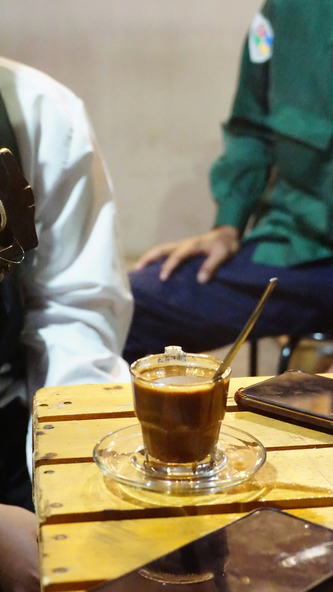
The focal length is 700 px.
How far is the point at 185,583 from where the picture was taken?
0.44 m

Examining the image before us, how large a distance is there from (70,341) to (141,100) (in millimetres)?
1539

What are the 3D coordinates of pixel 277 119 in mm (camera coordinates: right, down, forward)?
(321, -511, 2030)

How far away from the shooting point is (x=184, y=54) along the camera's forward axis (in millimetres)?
2341

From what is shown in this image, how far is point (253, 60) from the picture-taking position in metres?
2.14

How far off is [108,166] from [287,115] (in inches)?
26.8

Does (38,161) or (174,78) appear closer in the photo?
(38,161)

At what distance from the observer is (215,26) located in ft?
7.66

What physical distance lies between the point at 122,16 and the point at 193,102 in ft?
1.18

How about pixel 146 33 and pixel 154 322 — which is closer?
pixel 154 322

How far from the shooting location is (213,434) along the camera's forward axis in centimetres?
63

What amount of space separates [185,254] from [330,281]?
392mm

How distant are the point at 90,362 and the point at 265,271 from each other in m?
1.00

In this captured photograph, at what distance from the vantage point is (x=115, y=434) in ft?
2.24

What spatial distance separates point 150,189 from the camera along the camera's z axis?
2.45m

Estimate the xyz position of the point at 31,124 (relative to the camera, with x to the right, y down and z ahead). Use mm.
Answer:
(-193, -244, 1008)

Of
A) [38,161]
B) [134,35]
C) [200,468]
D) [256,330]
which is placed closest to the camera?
[200,468]

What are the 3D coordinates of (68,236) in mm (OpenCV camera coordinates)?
(-145, -87, 1039)

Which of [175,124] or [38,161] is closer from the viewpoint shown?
[38,161]

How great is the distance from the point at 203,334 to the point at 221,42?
1.06m

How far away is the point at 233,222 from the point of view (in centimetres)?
203

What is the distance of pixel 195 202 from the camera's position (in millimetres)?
2456

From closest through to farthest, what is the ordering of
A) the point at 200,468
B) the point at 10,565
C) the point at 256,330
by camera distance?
1. the point at 200,468
2. the point at 10,565
3. the point at 256,330
